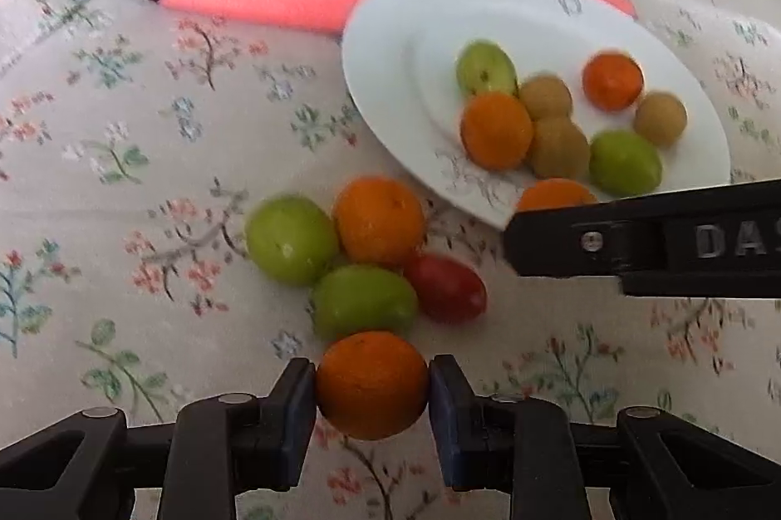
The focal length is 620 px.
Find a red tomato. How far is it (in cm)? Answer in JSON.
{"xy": [448, 286], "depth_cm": 21.4}
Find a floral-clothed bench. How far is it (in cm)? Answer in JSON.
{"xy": [2, 189], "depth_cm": 22.6}
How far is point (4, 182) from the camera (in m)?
0.228
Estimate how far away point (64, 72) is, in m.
0.274
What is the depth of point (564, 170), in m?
0.252
